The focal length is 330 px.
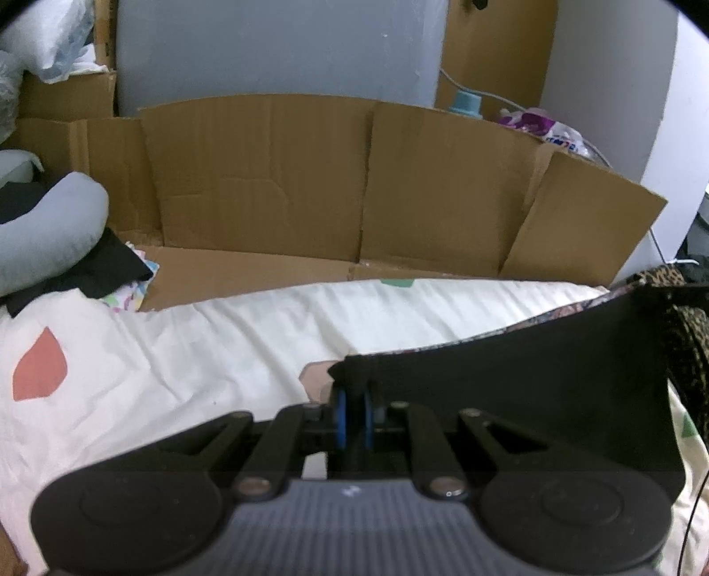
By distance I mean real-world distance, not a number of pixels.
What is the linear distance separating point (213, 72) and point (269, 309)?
34.3cm

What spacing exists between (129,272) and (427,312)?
1.187 ft

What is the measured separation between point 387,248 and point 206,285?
0.246m

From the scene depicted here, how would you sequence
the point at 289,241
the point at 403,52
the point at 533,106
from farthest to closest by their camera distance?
the point at 533,106 → the point at 289,241 → the point at 403,52

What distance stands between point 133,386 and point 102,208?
226 millimetres

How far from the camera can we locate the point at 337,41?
0.990ft

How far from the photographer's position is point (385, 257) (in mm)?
453

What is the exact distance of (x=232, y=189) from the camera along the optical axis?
38.6 centimetres

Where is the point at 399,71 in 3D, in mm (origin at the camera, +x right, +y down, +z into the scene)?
(55, -306, 327)

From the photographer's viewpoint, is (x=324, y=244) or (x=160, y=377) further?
(x=324, y=244)

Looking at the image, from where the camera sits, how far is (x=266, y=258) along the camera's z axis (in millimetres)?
435

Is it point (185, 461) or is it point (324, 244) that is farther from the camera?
point (324, 244)

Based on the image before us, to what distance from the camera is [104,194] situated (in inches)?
11.98

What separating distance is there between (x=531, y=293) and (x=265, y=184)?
1.257 feet

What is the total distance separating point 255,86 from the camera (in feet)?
1.133

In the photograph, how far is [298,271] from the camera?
1.379 ft

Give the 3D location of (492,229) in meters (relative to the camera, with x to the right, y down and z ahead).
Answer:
(0.184, -0.113, 0.401)

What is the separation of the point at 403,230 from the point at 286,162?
17.6cm

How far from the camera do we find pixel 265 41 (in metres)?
0.300

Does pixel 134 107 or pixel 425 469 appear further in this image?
pixel 134 107

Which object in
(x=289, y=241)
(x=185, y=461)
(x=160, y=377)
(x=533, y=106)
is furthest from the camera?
(x=533, y=106)

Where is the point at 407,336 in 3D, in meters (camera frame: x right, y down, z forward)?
(0.055, 0.024, 0.339)

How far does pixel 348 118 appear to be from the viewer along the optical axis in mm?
328
